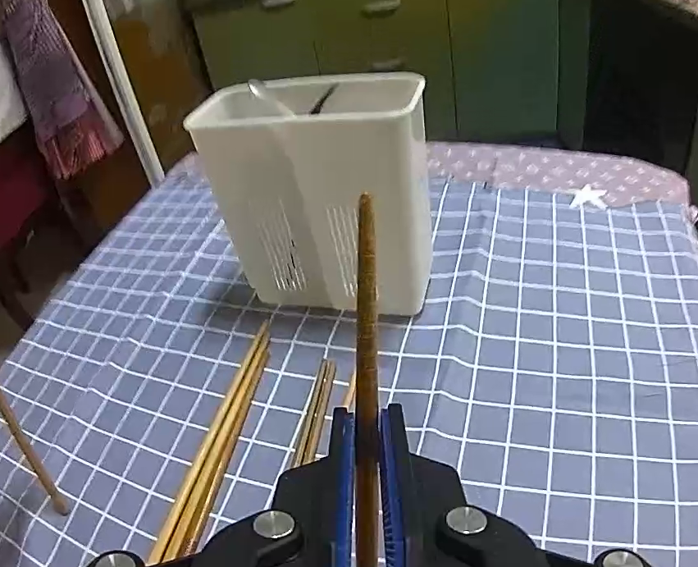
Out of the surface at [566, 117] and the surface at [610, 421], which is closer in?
The surface at [610, 421].
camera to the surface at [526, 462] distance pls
About 26.2 centimeters.
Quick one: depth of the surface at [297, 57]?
About 166.6 centimeters.
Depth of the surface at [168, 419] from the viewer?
About 32.7 centimeters.
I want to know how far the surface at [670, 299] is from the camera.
About 32.8 centimeters.
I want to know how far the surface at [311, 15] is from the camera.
About 155.5 centimeters.
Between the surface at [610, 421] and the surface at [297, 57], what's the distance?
About 169.1 centimeters.
